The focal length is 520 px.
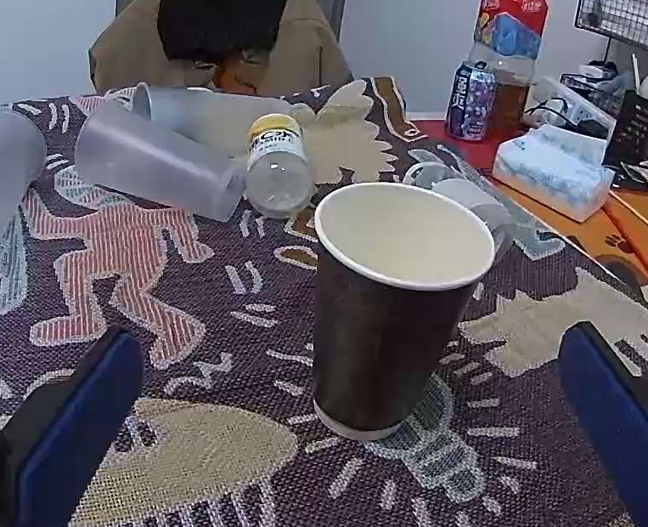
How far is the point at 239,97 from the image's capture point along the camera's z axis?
59.2cm

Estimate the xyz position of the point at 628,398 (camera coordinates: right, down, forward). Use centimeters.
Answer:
(5.6, 2.7, 8.4)

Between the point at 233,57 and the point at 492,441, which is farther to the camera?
the point at 233,57

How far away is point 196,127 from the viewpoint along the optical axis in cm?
55.4

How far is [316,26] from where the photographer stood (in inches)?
39.75

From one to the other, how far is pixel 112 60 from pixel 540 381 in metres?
1.10

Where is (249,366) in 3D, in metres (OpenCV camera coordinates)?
(-0.050, 0.069, 0.342)

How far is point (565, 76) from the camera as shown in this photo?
2.996 ft

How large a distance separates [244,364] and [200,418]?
5.5 centimetres

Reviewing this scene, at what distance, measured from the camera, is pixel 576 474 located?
289 mm

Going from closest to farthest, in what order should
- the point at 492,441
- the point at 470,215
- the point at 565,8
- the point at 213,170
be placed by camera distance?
the point at 470,215 < the point at 492,441 < the point at 213,170 < the point at 565,8

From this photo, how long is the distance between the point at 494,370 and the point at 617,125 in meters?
0.66

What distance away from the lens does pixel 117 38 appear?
3.434 feet

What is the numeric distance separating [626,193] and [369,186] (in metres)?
0.59

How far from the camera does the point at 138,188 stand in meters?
0.47

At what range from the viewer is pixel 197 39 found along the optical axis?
1061mm

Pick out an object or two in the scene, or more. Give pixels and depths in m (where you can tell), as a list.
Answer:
- clear bottle (277,170)
- chair (222,38): 1.058 m
- dark paper cup (391,310): 0.225 m

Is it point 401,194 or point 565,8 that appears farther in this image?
point 565,8
